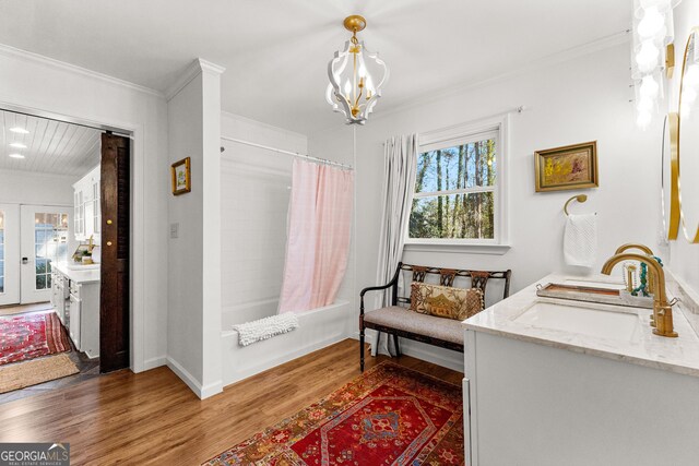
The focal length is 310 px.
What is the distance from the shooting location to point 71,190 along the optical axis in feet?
19.2

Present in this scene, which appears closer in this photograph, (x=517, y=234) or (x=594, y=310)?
(x=594, y=310)

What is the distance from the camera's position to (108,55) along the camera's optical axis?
7.36ft

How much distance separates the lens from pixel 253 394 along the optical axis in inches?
92.3

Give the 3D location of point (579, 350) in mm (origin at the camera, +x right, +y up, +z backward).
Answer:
(662, -340, -904)

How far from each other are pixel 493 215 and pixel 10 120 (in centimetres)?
495

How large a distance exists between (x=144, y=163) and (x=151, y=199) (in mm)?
319

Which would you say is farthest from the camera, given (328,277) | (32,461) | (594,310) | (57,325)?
(57,325)

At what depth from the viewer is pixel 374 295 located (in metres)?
3.38

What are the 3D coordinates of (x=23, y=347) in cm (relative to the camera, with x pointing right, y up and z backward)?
(-343, -121, -330)

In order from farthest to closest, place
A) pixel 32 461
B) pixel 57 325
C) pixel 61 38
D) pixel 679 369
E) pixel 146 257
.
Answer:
pixel 57 325 > pixel 146 257 > pixel 61 38 > pixel 32 461 > pixel 679 369

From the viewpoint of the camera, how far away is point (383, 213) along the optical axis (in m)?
3.20

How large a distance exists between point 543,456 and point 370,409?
1341mm

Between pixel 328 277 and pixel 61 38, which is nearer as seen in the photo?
pixel 61 38

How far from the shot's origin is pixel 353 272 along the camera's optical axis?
3609 mm

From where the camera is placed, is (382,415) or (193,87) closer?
(382,415)

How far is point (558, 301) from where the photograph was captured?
146 centimetres

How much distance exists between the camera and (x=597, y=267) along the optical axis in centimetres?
213

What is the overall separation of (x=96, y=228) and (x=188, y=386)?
2856mm

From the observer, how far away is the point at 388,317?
2668 mm

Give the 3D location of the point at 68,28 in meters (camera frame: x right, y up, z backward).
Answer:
(-1.75, 1.27, -1.96)

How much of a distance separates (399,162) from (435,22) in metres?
1.30

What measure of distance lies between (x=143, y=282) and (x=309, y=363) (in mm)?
1645
